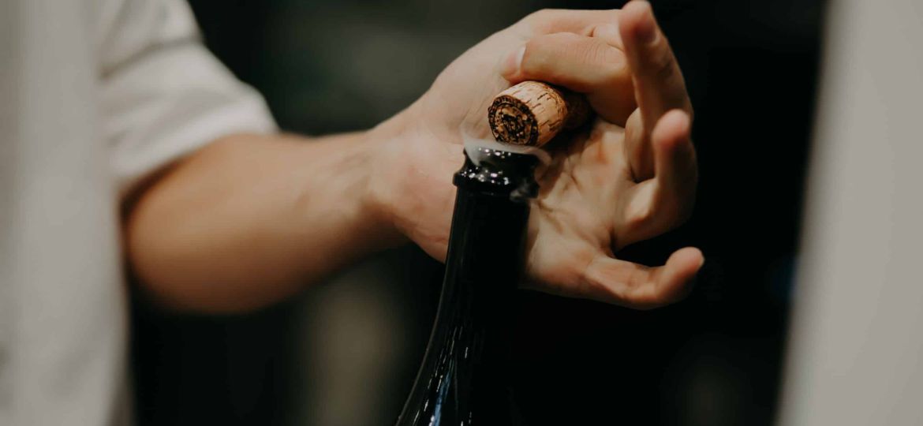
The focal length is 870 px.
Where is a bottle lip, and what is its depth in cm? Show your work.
Position in the image: (498, 173)
Opposite edges: (459, 170), (535, 177)
Apparent size = √((535 − 459)² + (177 − 170)²) = 76 px
Actual size ≈ 2.8 cm
Depth = focal length × actual size / apparent size = 870 × 2.8 / 76 = 32.1 cm
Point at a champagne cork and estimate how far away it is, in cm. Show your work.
Position in the image: (536, 113)
Opposite edges: (487, 120), (589, 106)
Apparent size = √((589 − 487)² + (120 − 106)²) = 103 px
Actual size ≈ 4.0 cm
Depth = focal length × actual size / apparent size = 870 × 4.0 / 103 = 33.8 cm
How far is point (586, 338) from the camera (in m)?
0.449
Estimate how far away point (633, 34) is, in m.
0.304
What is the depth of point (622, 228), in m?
0.360
